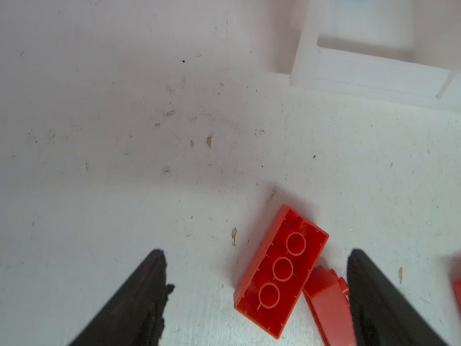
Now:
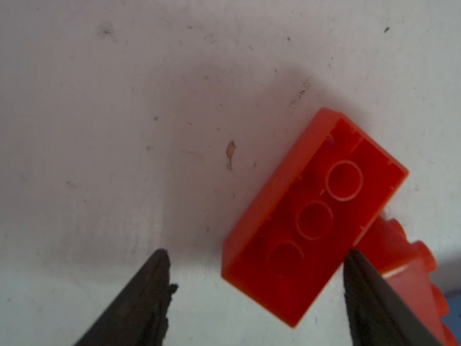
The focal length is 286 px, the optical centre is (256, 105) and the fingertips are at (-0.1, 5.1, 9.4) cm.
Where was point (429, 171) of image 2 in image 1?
[351, 237]
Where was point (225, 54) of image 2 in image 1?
[229, 178]
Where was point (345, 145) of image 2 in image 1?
[294, 224]
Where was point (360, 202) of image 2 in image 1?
[306, 256]
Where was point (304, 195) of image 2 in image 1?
[275, 254]
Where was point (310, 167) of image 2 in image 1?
[277, 238]
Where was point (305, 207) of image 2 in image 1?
[277, 261]
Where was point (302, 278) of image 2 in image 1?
[279, 306]
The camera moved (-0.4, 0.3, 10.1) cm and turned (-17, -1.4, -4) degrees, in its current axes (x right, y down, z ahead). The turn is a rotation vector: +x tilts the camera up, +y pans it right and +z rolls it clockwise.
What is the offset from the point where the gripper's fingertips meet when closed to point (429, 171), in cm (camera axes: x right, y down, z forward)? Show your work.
Match in image 1: (351, 237)
Lens distortion: small
Without the rotation = (351, 237) rotated by (17, 1.4, 4) degrees = (344, 151)
Shift in x = 344 - 429 = -85 px
Pixels from centre = 344 - 256 = 88 px
Depth = (focal length * move right - pixels from centre * move ahead) / shift = (286 * (-0.4) - 88 * 10.1) / (-85) = (-114.4 - 888.8) / (-85) = -1003.2 / (-85) = 11.8 cm
Right of the camera = (x - centre x) * depth / focal length = (429 - 256) * 11.8 / 286 = 7.1 cm
Down from the camera = (y - centre y) * depth / focal length = (171 - 105) * 11.8 / 286 = 2.7 cm
From the fingertips = (right, down, depth) - fingertips = (7.1, 2.7, 11.8) - (-0.1, 5.1, 9.4) = (7.2, -2.4, 2.4) cm
Would the fingertips close on that exact spot? no
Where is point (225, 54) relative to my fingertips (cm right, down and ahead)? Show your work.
Match in image 1: (229, 178)
Lens distortion: small, but non-square pixels can throw off triangulation
Estimated depth: about 11.0 cm
Right of the camera: about -1.2 cm
Down from the camera: about -1.8 cm
From the fingertips = (right, down, depth) - fingertips = (-1.2, -1.8, 11.0) - (-0.1, 5.1, 9.4) = (-1.1, -6.9, 1.6) cm
Would the fingertips close on that exact spot? no
